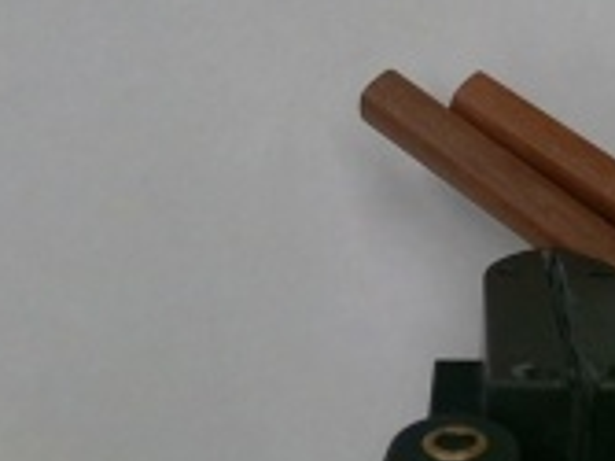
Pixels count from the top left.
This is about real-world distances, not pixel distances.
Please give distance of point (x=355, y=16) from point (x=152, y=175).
4.4 centimeters
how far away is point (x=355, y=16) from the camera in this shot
14.4 centimeters
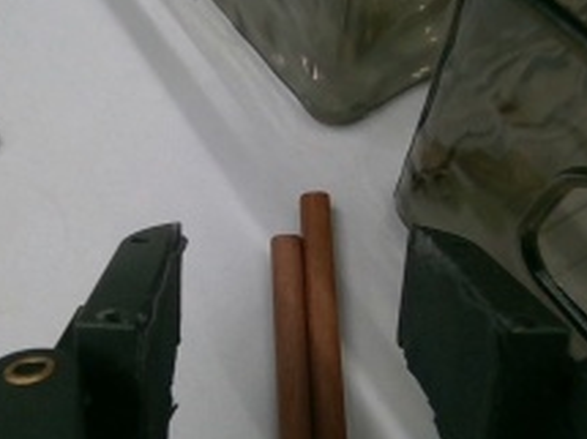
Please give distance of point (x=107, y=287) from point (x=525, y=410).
5.4 centimeters
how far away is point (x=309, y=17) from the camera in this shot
14.0 centimeters
